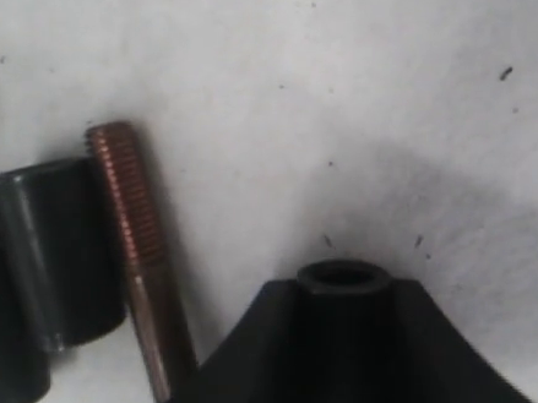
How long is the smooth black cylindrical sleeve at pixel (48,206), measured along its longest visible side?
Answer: My estimate is 34 millimetres.
